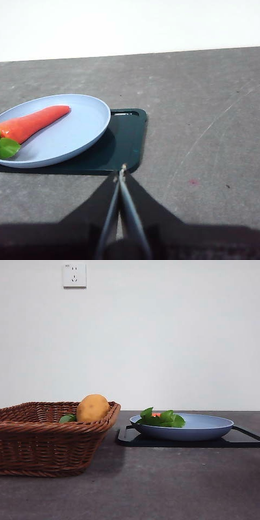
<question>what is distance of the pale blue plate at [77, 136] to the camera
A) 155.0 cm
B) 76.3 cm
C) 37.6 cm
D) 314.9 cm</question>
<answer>C) 37.6 cm</answer>
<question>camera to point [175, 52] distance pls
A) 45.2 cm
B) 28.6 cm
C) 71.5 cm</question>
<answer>C) 71.5 cm</answer>
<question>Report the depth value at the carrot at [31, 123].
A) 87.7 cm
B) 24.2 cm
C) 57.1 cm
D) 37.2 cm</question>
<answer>D) 37.2 cm</answer>
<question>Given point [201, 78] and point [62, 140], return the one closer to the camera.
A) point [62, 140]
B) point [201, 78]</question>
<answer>A) point [62, 140]</answer>
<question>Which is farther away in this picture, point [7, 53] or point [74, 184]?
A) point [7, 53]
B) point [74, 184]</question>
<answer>A) point [7, 53]</answer>
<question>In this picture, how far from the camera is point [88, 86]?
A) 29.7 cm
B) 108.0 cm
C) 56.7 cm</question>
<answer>C) 56.7 cm</answer>
